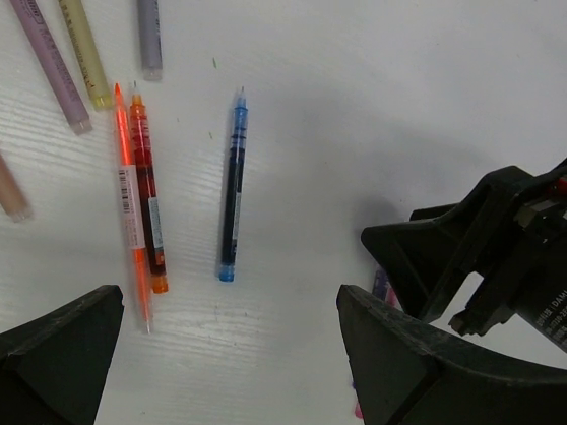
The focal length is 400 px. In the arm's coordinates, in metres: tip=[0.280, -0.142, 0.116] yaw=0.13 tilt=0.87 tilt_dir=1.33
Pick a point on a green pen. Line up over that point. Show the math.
Green pen: at (71, 15)
Where the gripper would land: (168, 261)
Offset right in the picture ~ -0.049 m
Offset up in the picture ~ 0.132 m
Picture right, in the arm's axes = (cos(yaw), sin(yaw)) = (cos(0.13), sin(0.13)) = (0.992, 0.130)
Picture up, in the arm's axes = (-sin(yaw), cos(yaw)) = (-0.130, 0.992)
Move = offset right * picture right + offset up * picture up = -0.049 * (0.992, 0.130) + 0.132 * (-0.130, 0.992) = (-0.066, 0.125) m
Goal = tip + move = (0.280, -0.142) + (-0.066, 0.125) = (0.214, -0.017) m
Length of the move = sqrt((-0.066)**2 + 0.125**2) = 0.141 m
Lined up to begin with (within 0.02 m)? 0.141 >= 0.02, so no
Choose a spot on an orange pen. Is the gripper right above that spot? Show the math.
Orange pen: at (127, 177)
Where the gripper would land: (168, 261)
Offset right in the picture ~ -0.024 m
Offset up in the picture ~ 0.050 m
Picture right, in the arm's axes = (cos(yaw), sin(yaw)) = (cos(0.13), sin(0.13)) = (0.992, 0.130)
Picture up, in the arm's axes = (-sin(yaw), cos(yaw)) = (-0.130, 0.992)
Move = offset right * picture right + offset up * picture up = -0.024 * (0.992, 0.130) + 0.050 * (-0.130, 0.992) = (-0.030, 0.046) m
Goal = tip + move = (0.280, -0.142) + (-0.030, 0.046) = (0.250, -0.096) m
Length of the move = sqrt((-0.030)**2 + 0.046**2) = 0.055 m
Lined up (within 0.02 m)? 0.055 >= 0.02, so no
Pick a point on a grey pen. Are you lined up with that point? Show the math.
Grey pen: at (150, 38)
Where the gripper would land: (168, 261)
Offset right in the picture ~ -0.010 m
Offset up in the picture ~ 0.125 m
Picture right, in the arm's axes = (cos(yaw), sin(yaw)) = (cos(0.13), sin(0.13)) = (0.992, 0.130)
Picture up, in the arm's axes = (-sin(yaw), cos(yaw)) = (-0.130, 0.992)
Move = offset right * picture right + offset up * picture up = -0.010 * (0.992, 0.130) + 0.125 * (-0.130, 0.992) = (-0.026, 0.123) m
Goal = tip + move = (0.280, -0.142) + (-0.026, 0.123) = (0.254, -0.019) m
Length of the move = sqrt((-0.026)**2 + 0.123**2) = 0.126 m
Lined up (within 0.02 m)? 0.126 >= 0.02, so no
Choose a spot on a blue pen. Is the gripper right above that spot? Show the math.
Blue pen: at (238, 139)
Where the gripper would land: (168, 261)
Offset right in the picture ~ 0.044 m
Offset up in the picture ~ 0.075 m
Picture right, in the arm's axes = (cos(yaw), sin(yaw)) = (cos(0.13), sin(0.13)) = (0.992, 0.130)
Picture up, in the arm's axes = (-sin(yaw), cos(yaw)) = (-0.130, 0.992)
Move = offset right * picture right + offset up * picture up = 0.044 * (0.992, 0.130) + 0.075 * (-0.130, 0.992) = (0.034, 0.080) m
Goal = tip + move = (0.280, -0.142) + (0.034, 0.080) = (0.314, -0.062) m
Length of the move = sqrt(0.034**2 + 0.080**2) = 0.087 m
Lined up (within 0.02 m)? 0.087 >= 0.02, so no
